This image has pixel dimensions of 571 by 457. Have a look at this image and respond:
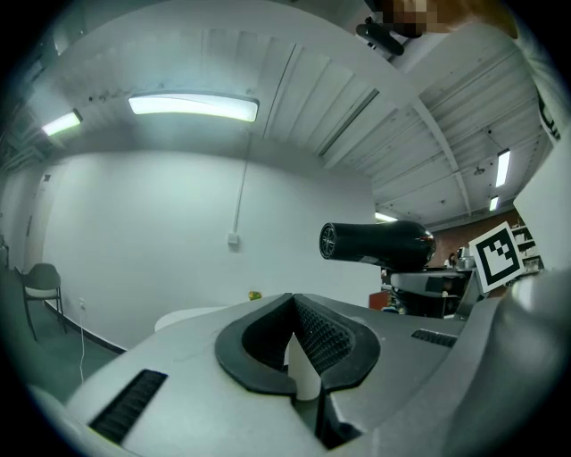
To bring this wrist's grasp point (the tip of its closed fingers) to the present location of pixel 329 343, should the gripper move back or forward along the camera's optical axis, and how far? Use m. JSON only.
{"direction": "back", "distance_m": 0.046}

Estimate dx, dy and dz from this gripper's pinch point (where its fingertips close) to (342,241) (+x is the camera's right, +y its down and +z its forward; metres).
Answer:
(0.056, -0.037, 0.048)

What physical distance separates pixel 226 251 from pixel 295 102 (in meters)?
1.580

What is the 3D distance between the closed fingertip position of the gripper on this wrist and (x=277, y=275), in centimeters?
118.0

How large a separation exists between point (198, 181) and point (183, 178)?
16.6cm

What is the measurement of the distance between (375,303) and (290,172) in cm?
208.4

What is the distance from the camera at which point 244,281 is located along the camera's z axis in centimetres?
110.7

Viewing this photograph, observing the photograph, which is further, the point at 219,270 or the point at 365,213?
the point at 365,213

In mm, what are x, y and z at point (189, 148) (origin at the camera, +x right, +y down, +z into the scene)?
(-1098, -880, 1164)

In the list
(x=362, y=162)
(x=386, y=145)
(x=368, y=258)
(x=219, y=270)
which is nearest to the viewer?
(x=368, y=258)

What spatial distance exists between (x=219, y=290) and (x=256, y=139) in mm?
1697

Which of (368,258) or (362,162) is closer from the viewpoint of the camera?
(368,258)

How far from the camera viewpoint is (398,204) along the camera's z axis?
310.8 centimetres

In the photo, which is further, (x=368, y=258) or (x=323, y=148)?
(x=323, y=148)

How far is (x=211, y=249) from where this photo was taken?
1.071 m

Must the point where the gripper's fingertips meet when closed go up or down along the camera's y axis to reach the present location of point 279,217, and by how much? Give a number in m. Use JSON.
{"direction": "up", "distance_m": 0.164}

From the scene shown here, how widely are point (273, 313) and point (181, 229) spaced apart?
1315 millimetres

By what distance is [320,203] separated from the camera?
158.1cm

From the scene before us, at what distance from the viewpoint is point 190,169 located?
1.134 meters

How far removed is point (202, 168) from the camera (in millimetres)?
1179

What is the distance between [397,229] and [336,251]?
9.4cm

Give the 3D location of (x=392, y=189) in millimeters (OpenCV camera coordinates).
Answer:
(2160, -813, 2389)

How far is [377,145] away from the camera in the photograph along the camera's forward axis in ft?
4.805

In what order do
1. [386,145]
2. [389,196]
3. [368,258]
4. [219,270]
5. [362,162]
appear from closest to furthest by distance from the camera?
1. [368,258]
2. [219,270]
3. [386,145]
4. [362,162]
5. [389,196]

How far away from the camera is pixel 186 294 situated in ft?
2.969

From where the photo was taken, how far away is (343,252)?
16.0 cm

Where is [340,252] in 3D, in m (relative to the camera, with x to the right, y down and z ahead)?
(0.063, 0.030, 0.161)
